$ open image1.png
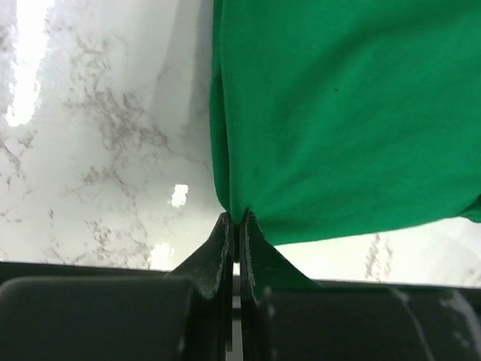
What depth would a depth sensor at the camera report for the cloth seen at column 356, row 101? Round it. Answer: 15 centimetres
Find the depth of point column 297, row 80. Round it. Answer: 14 centimetres
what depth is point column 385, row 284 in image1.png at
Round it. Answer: 26 centimetres
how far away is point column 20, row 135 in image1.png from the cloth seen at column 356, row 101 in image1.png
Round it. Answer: 14 centimetres
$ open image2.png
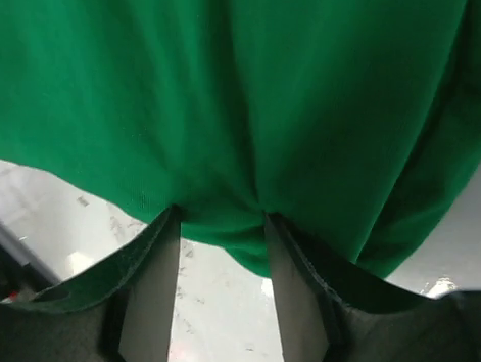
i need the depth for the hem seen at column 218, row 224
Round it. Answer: 15 centimetres
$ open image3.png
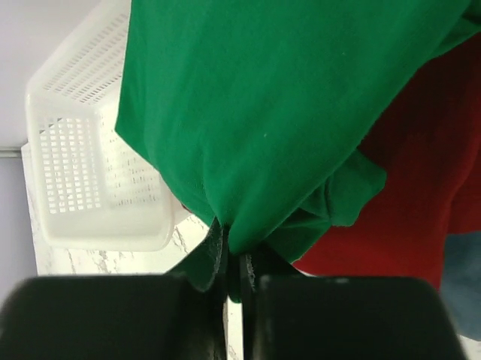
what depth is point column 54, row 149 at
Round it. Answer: 50 centimetres
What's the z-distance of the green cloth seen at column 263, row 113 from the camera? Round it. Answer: 11 centimetres
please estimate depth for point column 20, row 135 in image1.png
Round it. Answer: 13 centimetres
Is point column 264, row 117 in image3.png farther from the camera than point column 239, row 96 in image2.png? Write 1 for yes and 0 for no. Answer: 0
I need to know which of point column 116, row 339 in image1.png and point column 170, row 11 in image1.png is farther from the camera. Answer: Point column 170, row 11 in image1.png
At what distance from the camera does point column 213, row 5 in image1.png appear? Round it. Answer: 13 centimetres
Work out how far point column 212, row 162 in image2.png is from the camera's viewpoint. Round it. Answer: 14 centimetres
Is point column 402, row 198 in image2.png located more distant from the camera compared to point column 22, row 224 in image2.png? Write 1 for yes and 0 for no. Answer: 0
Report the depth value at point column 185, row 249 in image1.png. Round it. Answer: 18 centimetres
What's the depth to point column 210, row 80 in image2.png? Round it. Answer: 13 centimetres
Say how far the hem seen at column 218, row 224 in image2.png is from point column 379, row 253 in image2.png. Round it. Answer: 6 centimetres
